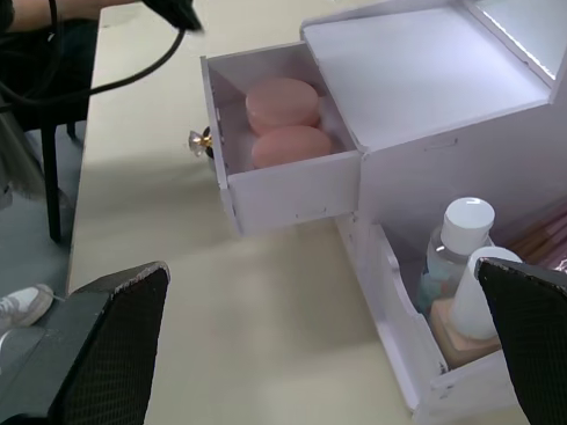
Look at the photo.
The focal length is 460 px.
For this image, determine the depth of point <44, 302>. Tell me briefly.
The depth is 1239 mm.
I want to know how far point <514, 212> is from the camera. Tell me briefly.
314 mm.
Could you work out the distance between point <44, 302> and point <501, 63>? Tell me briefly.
1279 mm
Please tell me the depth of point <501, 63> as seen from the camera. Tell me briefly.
Maybe 295 mm.
